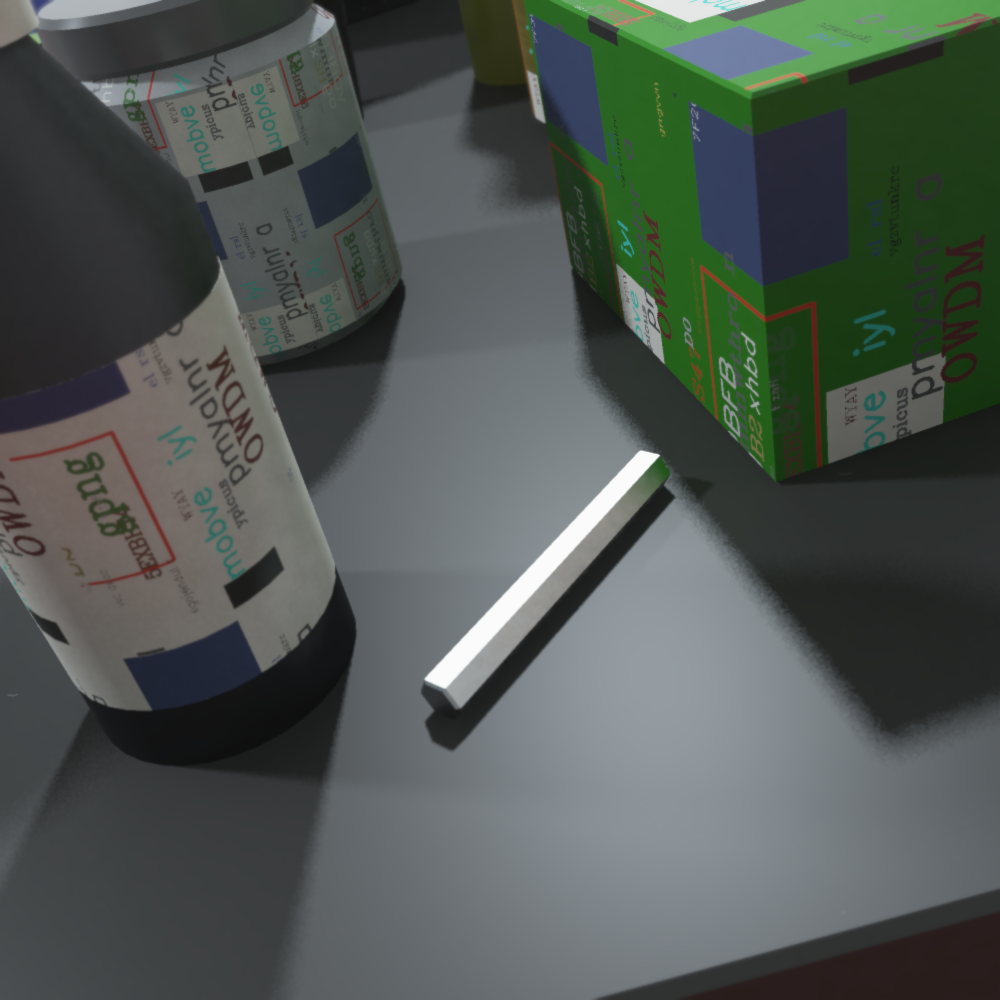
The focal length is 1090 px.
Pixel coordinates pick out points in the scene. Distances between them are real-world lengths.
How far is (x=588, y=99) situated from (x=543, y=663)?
142 mm

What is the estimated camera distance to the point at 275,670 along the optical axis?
0.193m

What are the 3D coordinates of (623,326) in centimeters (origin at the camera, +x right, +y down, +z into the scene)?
(3.3, -4.7, 29.6)

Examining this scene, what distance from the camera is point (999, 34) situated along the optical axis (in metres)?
0.188

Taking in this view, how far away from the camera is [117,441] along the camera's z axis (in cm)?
16.0

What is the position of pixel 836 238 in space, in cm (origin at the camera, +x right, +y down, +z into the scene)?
(6.2, -4.8, 20.0)

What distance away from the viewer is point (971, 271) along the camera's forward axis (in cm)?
21.3

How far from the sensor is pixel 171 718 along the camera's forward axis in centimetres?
19.1

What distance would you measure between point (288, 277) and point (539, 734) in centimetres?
16.7

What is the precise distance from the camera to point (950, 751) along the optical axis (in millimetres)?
168

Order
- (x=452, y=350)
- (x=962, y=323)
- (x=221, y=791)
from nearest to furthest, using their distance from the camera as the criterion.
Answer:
1. (x=221, y=791)
2. (x=962, y=323)
3. (x=452, y=350)

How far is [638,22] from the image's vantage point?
0.758 ft

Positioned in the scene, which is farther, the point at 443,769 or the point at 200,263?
the point at 443,769

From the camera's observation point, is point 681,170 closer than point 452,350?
Yes

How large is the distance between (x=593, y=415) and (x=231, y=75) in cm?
12.4

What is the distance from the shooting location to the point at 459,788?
181mm
